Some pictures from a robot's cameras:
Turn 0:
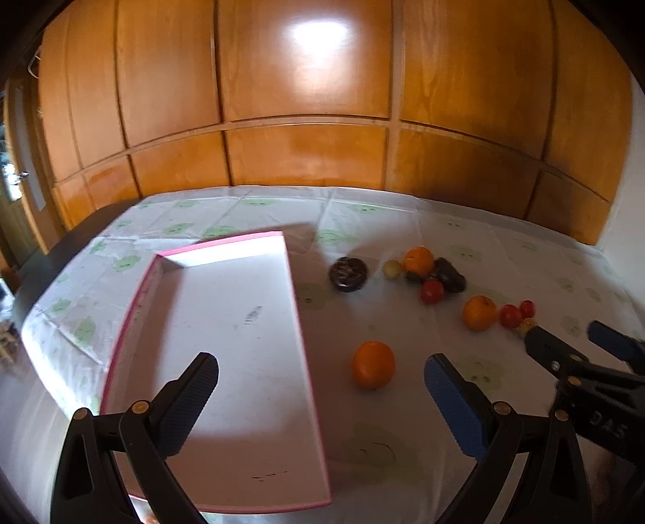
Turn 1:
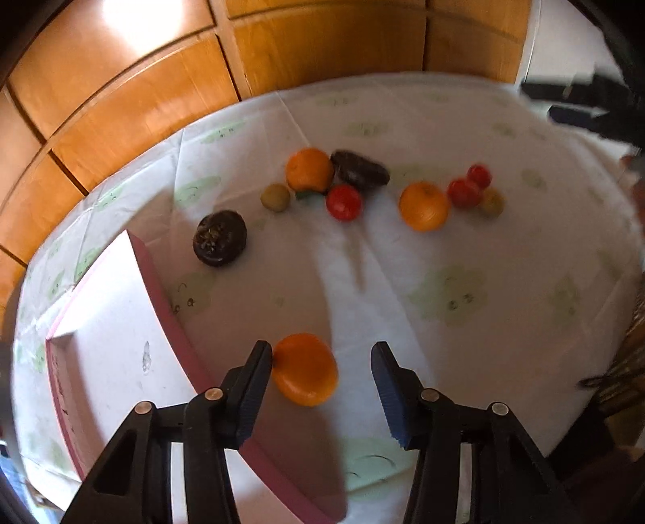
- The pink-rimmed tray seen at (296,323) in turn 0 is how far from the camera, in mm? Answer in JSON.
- {"value_mm": 203}
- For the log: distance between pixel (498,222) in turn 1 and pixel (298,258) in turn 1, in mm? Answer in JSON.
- {"value_mm": 183}
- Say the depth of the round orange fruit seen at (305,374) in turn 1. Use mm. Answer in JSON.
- {"value_mm": 115}
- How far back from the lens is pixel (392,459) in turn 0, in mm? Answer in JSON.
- {"value_mm": 142}
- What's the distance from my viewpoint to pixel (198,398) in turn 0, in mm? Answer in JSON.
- {"value_mm": 78}
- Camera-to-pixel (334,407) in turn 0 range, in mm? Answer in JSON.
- {"value_mm": 177}
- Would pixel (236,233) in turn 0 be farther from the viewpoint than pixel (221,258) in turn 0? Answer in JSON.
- {"value": true}
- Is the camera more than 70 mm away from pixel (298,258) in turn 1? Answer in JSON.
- {"value": true}
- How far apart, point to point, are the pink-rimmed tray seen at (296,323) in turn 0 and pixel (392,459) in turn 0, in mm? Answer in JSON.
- {"value_mm": 136}
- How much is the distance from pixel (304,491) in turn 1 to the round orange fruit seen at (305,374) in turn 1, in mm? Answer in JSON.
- {"value_mm": 81}
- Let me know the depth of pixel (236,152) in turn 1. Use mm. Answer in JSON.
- {"value_mm": 249}
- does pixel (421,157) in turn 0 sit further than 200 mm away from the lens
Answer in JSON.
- {"value": true}
